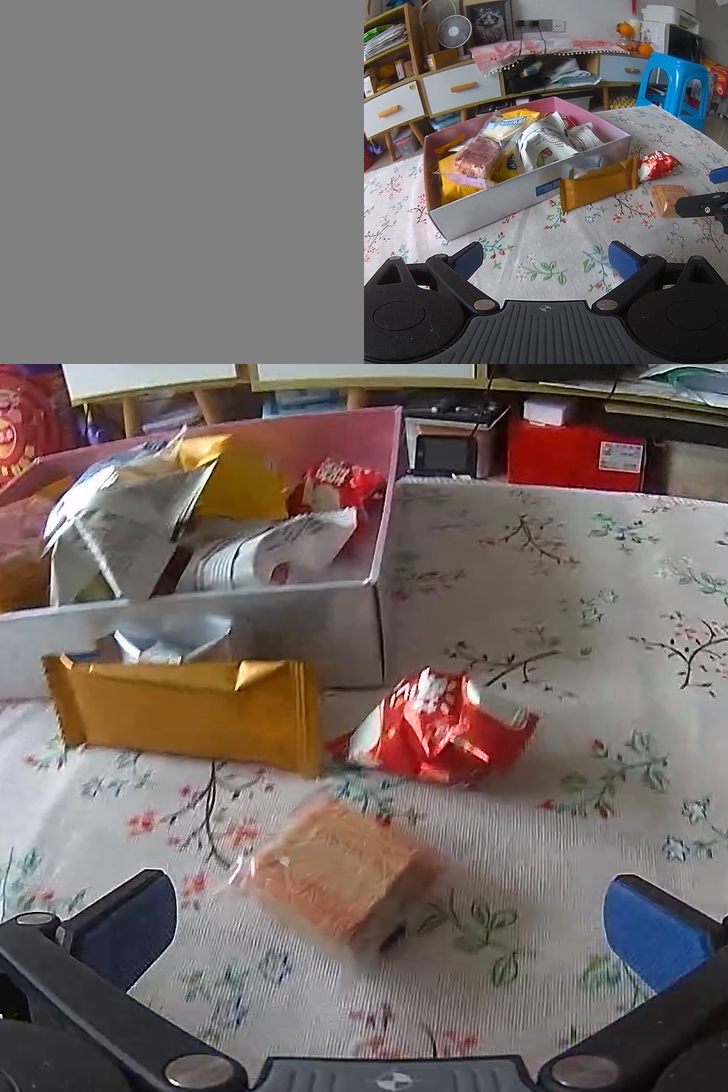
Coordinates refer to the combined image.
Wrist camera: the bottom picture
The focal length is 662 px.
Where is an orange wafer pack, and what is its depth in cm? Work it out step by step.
Position in the image: (342, 880)
Endpoints: (284, 829), (406, 923)
Apparent size = sqrt((406 - 284)^2 + (923 - 829)^2) = 154 px
Actual size ≈ 4.2 cm
Depth = focal length * actual size / apparent size = 662 * 4.2 / 154 = 18.1 cm
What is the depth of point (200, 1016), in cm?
16.1
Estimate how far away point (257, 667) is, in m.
0.206
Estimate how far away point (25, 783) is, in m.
0.228
